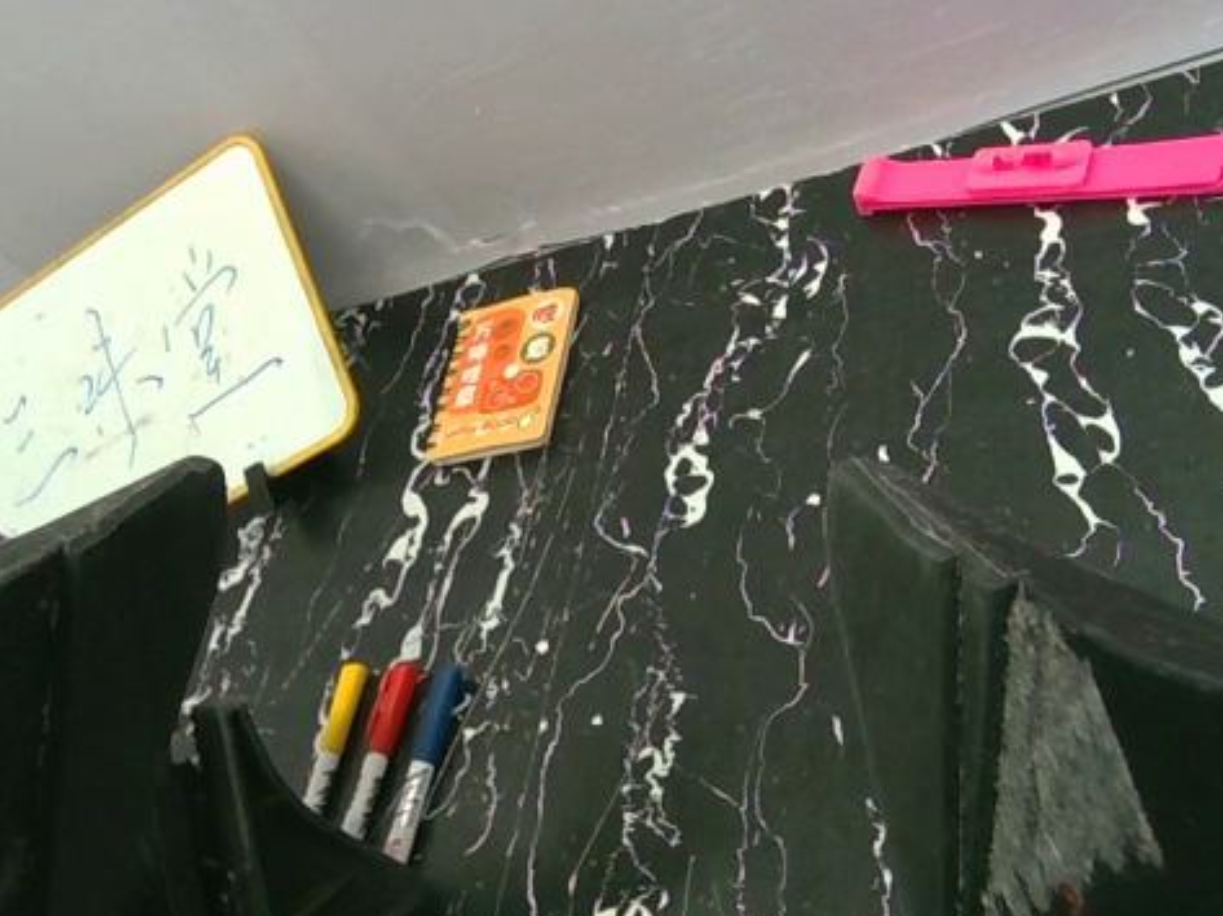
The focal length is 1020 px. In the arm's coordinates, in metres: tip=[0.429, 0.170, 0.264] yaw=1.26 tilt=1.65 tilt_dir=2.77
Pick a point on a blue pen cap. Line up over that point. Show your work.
Blue pen cap: pixel (451, 681)
Going straight down, the gripper lands at: (1004, 910)
Gap right in the image ≈ -0.207 m
Gap up in the image ≈ 0.132 m
Image right, in the arm's axes = (cos(yaw), sin(yaw)) = (cos(1.26), sin(1.26)) = (0.306, 0.952)
Image up, in the arm's axes = (-sin(yaw), cos(yaw)) = (-0.952, 0.306)
Move = gap right · image right + gap up · image up = -0.207 · (0.306, 0.952) + 0.132 · (-0.952, 0.306) = (-0.189, -0.157) m
New position = tip + move = (0.429, 0.170) + (-0.189, -0.157) = (0.240, 0.013) m
Distance to move = √((-0.189)² + (-0.157)²) = 0.246 m
Already lined up (within 0.02 m)? 0.246 ≥ 0.02, so no
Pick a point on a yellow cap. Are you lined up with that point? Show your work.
Yellow cap: pixel (352, 676)
Going straight down, the gripper lands at: (1004, 910)
Gap right in the image ≈ -0.265 m
Gap up in the image ≈ 0.150 m
Image right, in the arm's axes = (cos(yaw), sin(yaw)) = (cos(1.26), sin(1.26)) = (0.306, 0.952)
Image up, in the arm's axes = (-sin(yaw), cos(yaw)) = (-0.952, 0.306)
Move = gap right · image right + gap up · image up = -0.265 · (0.306, 0.952) + 0.150 · (-0.952, 0.306) = (-0.224, -0.206) m
New position = tip + move = (0.429, 0.170) + (-0.224, -0.206) = (0.205, -0.036) m
Distance to move = √((-0.224)² + (-0.206)²) = 0.304 m
Lined up (within 0.02 m)? 0.304 ≥ 0.02, so no
